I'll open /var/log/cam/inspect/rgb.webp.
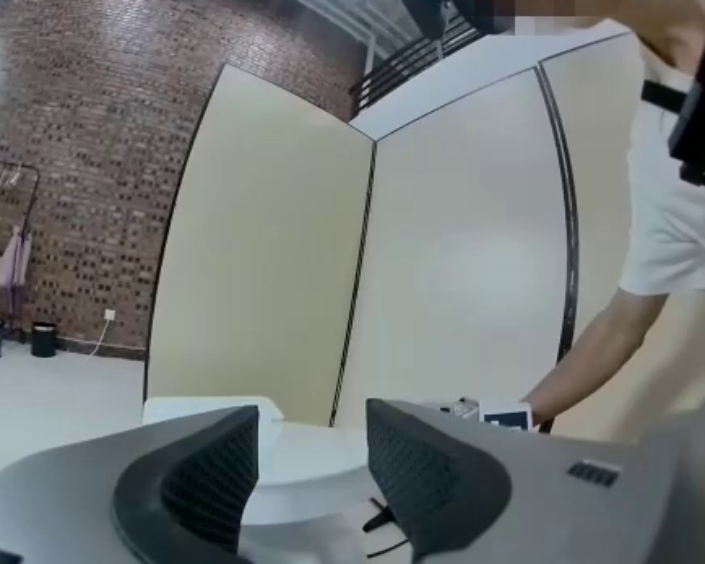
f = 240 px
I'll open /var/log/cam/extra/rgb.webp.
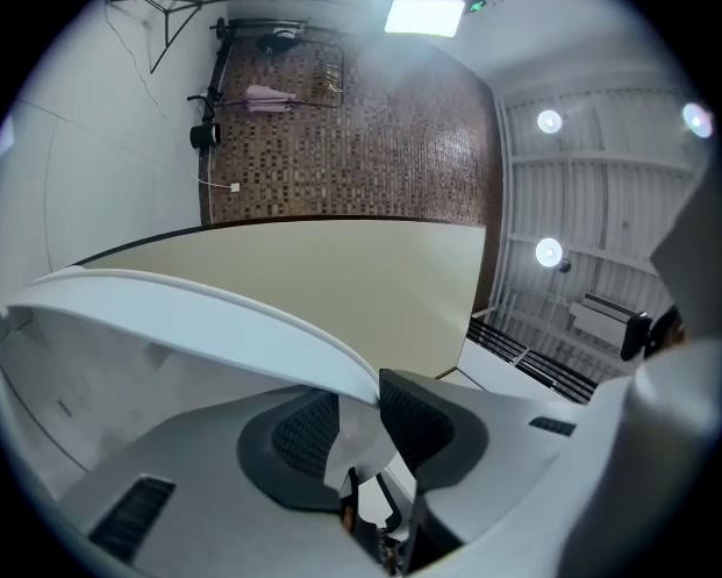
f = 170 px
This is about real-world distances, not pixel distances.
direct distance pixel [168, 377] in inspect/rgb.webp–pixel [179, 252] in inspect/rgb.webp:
473 mm
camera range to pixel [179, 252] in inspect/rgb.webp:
742 mm
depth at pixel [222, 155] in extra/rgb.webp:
1243 mm
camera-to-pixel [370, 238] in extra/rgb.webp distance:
539 mm
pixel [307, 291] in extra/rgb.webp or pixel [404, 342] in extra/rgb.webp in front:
pixel [307, 291] in extra/rgb.webp
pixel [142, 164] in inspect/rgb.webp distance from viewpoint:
1634 mm
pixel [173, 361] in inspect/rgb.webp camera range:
734 mm
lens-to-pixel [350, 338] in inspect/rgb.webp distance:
1209 mm
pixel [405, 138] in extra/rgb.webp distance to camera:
1931 mm
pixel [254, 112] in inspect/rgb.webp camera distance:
876 mm
